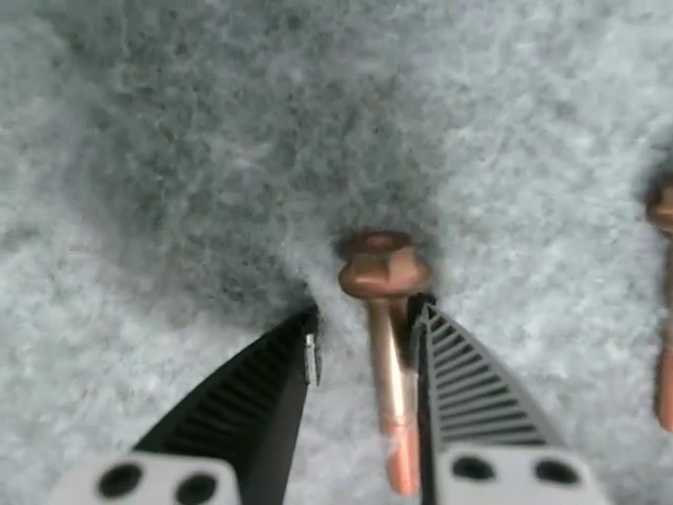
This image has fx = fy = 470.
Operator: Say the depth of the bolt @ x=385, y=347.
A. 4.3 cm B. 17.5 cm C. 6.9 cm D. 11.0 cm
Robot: D. 11.0 cm
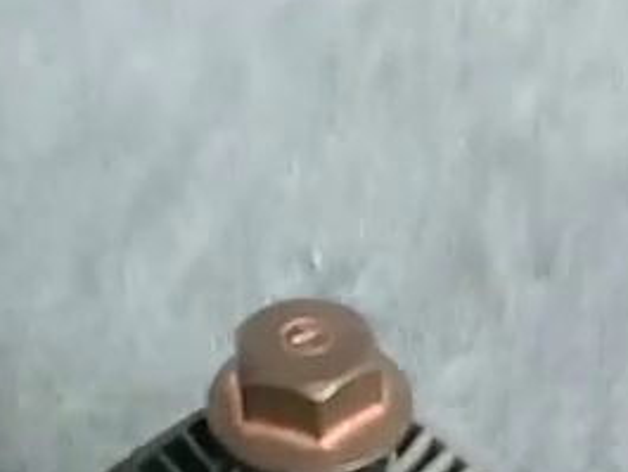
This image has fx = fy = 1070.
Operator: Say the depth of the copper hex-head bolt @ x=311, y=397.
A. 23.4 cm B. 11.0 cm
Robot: B. 11.0 cm
